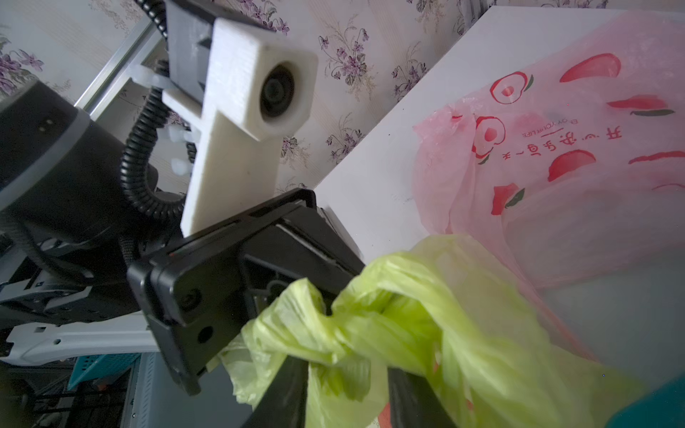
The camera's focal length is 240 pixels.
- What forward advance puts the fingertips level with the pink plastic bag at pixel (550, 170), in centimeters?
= 25.4
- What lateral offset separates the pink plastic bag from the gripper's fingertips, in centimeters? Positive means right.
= +27.5
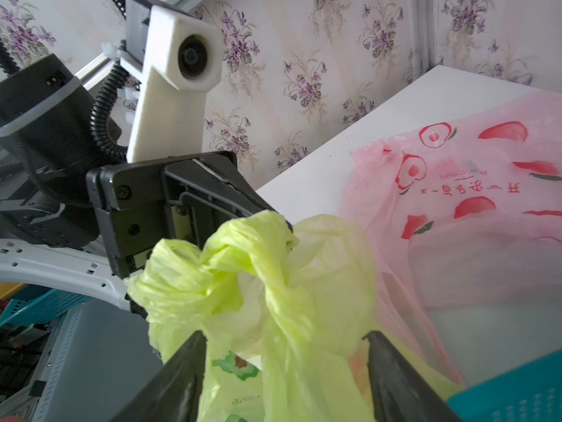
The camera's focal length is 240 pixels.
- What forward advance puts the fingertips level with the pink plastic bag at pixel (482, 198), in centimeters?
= 27.1
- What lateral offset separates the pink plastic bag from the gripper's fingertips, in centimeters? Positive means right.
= +30.3
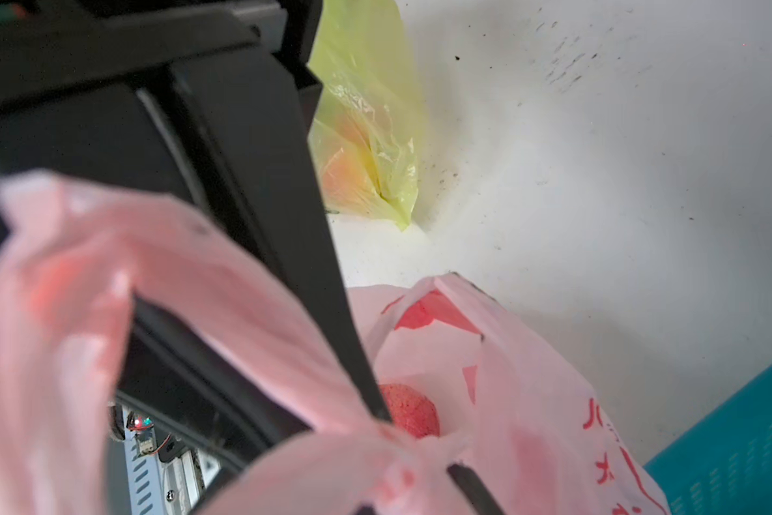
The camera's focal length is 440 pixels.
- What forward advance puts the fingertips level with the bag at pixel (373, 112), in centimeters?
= 32.3
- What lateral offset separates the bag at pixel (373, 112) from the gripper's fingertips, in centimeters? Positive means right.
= +2.9
